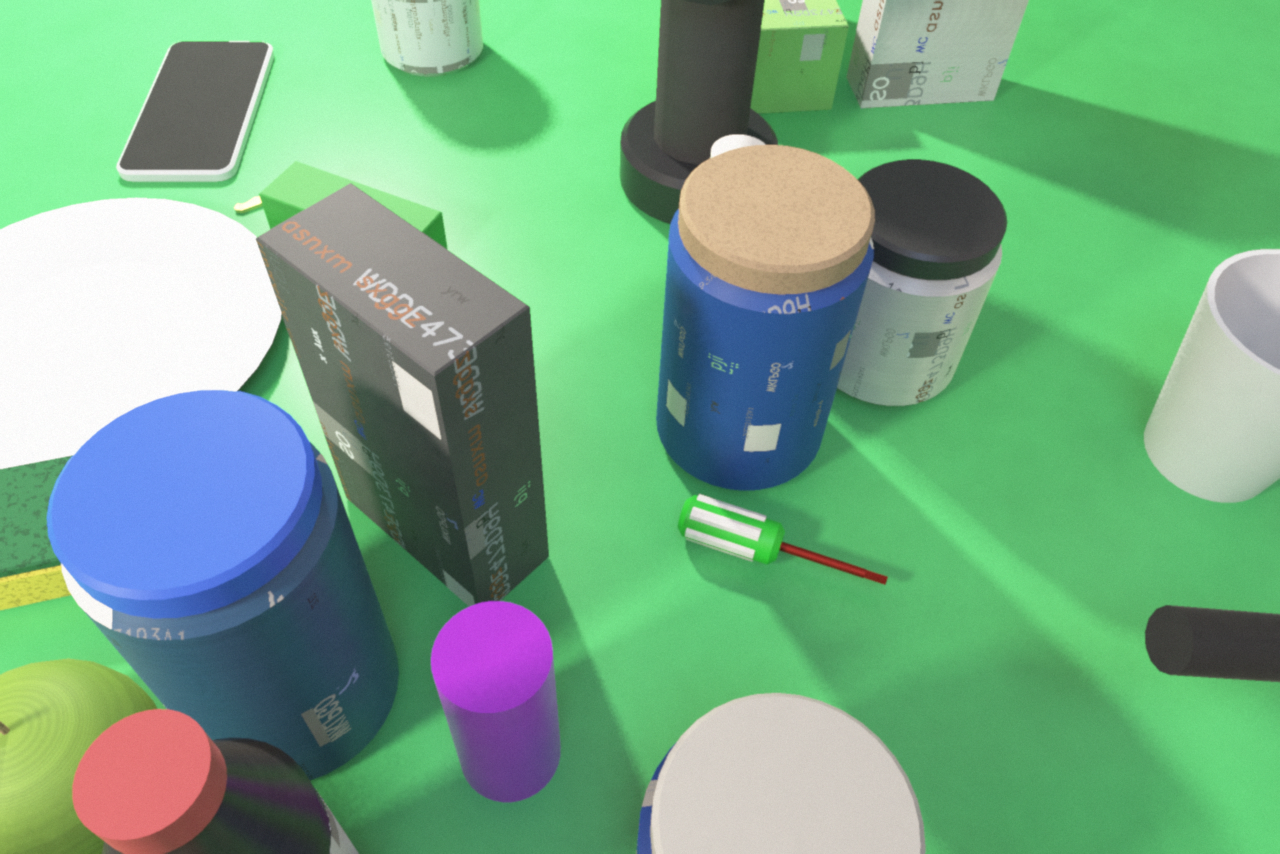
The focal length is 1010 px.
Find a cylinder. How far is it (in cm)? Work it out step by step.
Position in the image: (499, 698)
Opposite edges: (442, 706), (556, 697)
Apparent size = √((556 − 442)² + (706 − 697)²) = 114 px
True size ≈ 3.9 cm
Distance from the camera = focal length × true size ÷ apparent size = 1010 × 3.9 ÷ 114 = 34.6 cm
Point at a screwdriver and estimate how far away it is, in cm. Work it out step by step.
Position in the image: (750, 535)
Opposite edges: (681, 512), (886, 581)
Apparent size = √((886 − 681)² + (581 − 512)²) = 216 px
True size ≈ 9.6 cm
Distance from the camera = focal length × true size ÷ apparent size = 1010 × 9.6 ÷ 216 = 44.9 cm
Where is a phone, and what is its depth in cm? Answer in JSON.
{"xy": [198, 112], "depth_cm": 65.2}
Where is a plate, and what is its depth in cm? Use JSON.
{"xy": [122, 316], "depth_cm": 54.5}
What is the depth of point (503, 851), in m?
0.386
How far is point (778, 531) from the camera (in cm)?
45.4
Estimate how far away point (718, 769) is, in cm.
31.2
